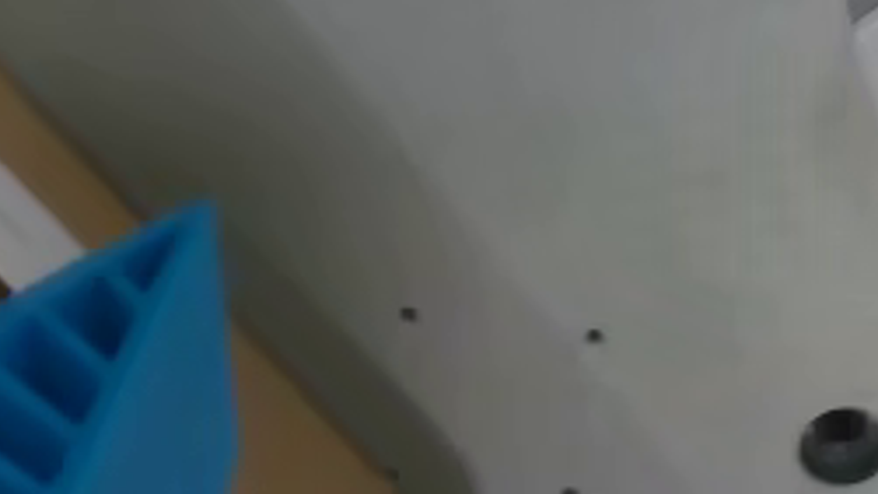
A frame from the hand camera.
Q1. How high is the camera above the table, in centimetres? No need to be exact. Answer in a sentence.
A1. The camera is 36 centimeters above the table.

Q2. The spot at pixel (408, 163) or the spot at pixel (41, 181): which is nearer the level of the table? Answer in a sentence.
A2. The one that's lower is the spot at pixel (408, 163).

